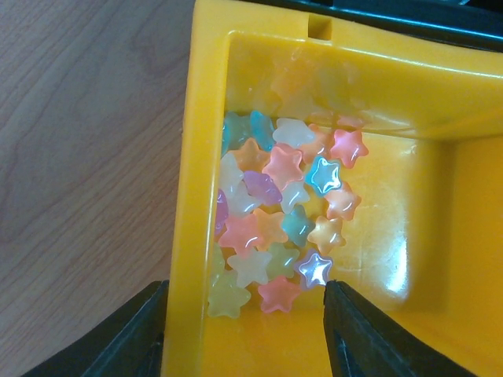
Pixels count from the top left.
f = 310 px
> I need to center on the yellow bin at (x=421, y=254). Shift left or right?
right
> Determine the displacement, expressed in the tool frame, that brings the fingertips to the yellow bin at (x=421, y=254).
right: 3.9 inches, down: 1.4 inches, forward: 2.9 inches
